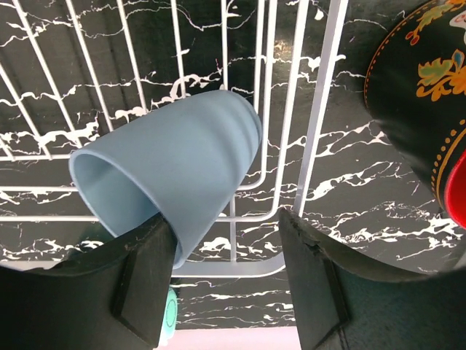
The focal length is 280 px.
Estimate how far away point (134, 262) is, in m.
0.08
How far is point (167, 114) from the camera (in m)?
0.15
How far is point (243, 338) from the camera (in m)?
0.49
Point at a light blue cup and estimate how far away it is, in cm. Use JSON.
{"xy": [178, 162], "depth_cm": 13.2}
